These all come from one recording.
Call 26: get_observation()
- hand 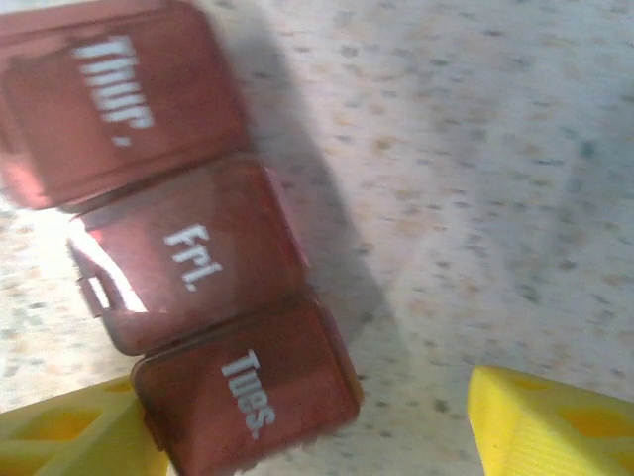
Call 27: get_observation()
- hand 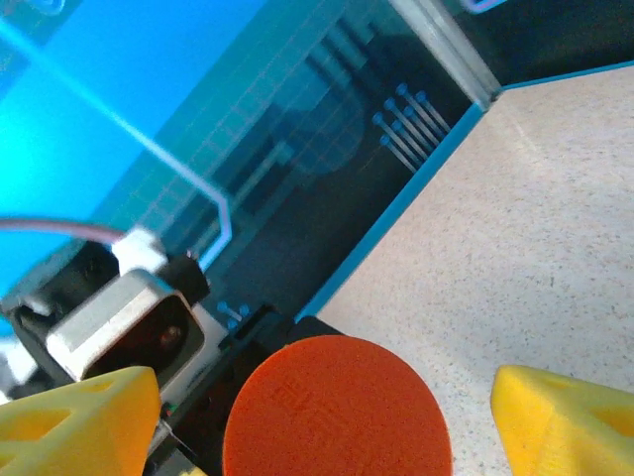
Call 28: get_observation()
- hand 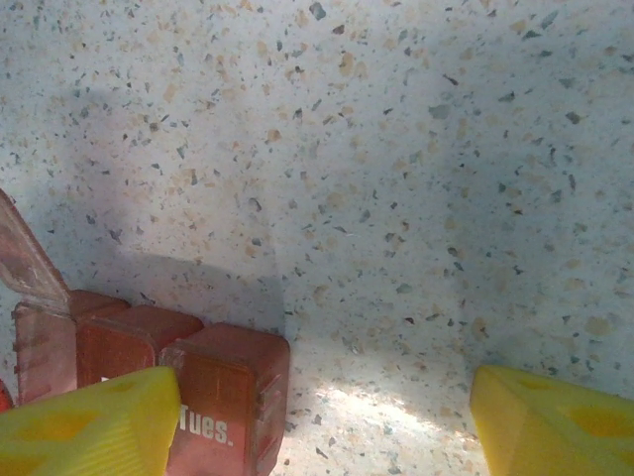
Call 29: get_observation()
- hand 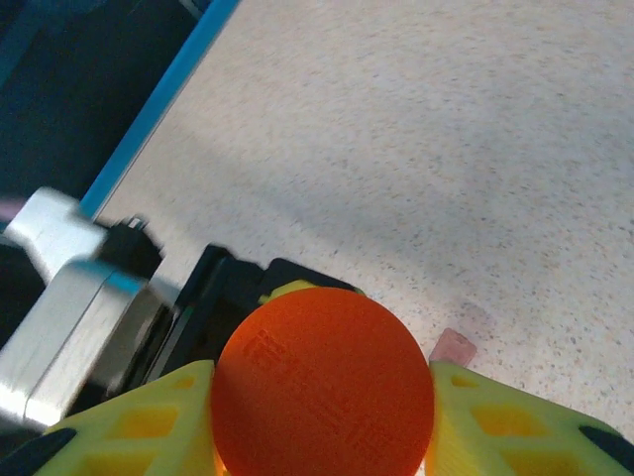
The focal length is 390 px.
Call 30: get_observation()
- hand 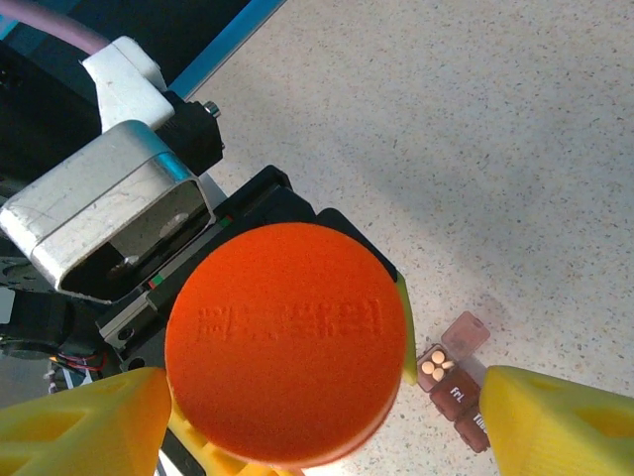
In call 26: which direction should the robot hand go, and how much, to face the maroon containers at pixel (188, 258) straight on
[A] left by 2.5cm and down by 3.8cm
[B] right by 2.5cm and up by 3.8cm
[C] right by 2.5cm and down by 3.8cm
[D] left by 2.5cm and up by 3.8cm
D
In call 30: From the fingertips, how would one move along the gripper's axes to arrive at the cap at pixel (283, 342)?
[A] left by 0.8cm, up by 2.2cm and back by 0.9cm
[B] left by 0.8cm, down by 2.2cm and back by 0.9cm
A
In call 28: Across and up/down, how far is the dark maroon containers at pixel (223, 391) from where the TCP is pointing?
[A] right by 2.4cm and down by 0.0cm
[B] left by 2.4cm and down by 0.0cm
B
